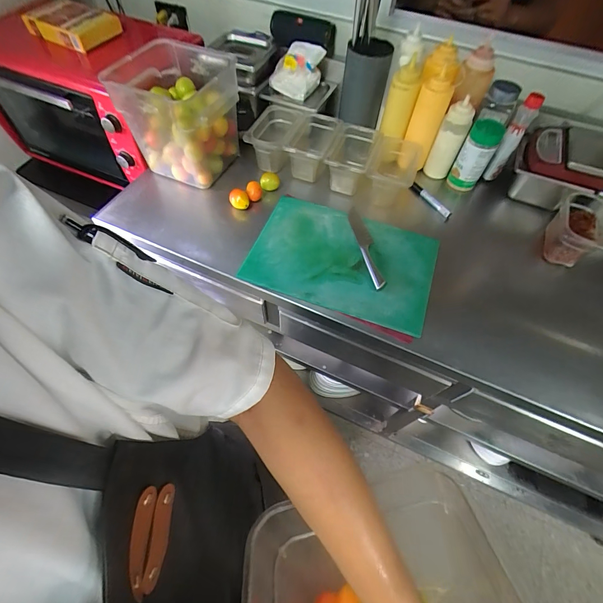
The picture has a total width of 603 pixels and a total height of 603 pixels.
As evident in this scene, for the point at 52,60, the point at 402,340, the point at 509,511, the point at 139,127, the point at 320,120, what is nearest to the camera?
the point at 402,340

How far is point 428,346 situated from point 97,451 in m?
0.549

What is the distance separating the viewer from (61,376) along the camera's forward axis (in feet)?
0.625

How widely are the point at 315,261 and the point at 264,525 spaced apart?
48.7 centimetres

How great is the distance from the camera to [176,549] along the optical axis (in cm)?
26.8

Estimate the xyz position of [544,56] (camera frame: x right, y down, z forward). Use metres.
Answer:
(0.553, -0.558, 0.738)

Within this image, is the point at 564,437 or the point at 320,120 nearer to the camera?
the point at 564,437

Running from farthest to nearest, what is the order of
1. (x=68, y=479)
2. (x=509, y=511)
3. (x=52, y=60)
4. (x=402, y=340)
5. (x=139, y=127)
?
(x=509, y=511) → (x=52, y=60) → (x=139, y=127) → (x=402, y=340) → (x=68, y=479)

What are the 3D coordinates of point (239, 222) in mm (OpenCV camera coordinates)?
(-158, -200, 819)

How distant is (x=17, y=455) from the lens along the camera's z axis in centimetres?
16.9

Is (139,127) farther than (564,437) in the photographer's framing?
Yes

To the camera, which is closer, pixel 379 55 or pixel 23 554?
pixel 23 554

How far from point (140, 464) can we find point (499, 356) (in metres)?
0.615

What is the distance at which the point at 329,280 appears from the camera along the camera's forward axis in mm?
675

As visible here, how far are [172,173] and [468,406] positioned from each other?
2.968ft

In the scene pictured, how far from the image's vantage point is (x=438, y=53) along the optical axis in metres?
0.714

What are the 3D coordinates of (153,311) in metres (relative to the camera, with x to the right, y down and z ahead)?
(-0.104, 0.007, 0.227)

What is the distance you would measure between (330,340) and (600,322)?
82.1 centimetres

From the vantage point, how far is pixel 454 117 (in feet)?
2.476

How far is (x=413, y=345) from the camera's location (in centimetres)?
61.9

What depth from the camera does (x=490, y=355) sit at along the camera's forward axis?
601 mm

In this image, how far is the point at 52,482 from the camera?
0.183m

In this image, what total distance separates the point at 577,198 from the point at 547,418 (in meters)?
0.505
